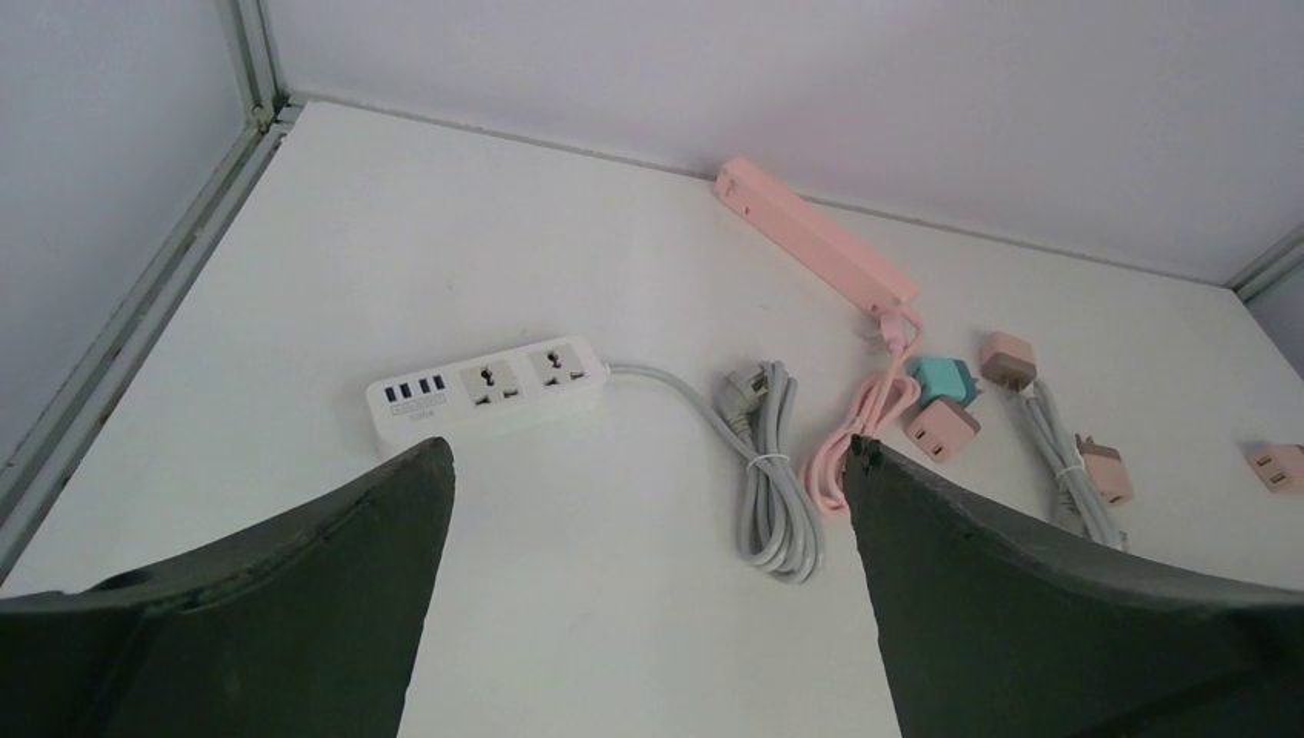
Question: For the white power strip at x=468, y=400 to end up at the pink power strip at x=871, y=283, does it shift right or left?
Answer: right

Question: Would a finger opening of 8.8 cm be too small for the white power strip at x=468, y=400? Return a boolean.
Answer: false

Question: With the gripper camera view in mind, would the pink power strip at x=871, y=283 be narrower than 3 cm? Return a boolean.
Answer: false

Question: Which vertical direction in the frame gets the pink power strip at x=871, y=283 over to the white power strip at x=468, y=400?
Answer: down

